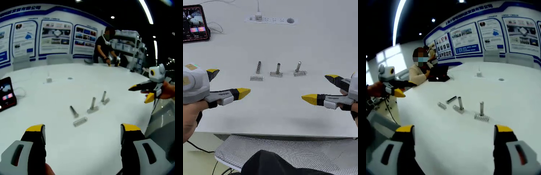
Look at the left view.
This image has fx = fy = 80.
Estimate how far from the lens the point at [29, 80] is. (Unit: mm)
471 millimetres
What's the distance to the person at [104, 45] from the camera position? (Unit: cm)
141.8 centimetres
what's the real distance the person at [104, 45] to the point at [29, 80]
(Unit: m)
1.491 metres
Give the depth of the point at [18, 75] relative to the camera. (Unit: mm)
533 millimetres
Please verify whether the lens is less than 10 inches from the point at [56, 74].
nope
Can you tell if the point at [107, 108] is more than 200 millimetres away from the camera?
yep
